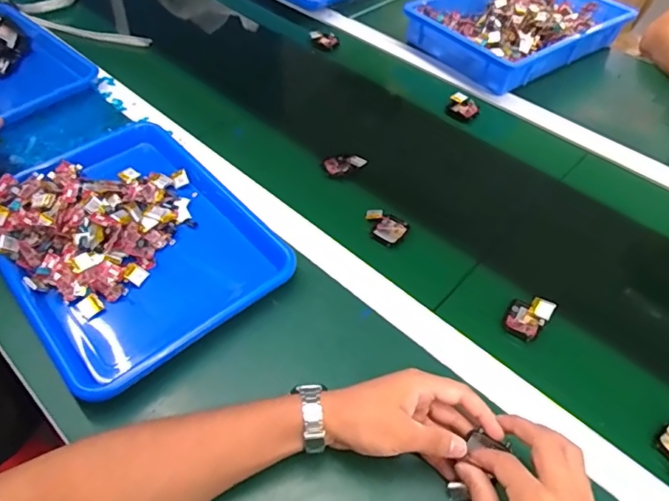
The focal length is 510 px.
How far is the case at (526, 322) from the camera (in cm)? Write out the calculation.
Opposite edges: (539, 296), (518, 337)
Physical span ≈ 4.9 cm
Span in pixels = sqrt((539 - 518)^2 + (337 - 296)^2) = 46 px
Depth = focal length * physical span / span in pixels = 510 * 4.9 / 46 = 54.3 cm
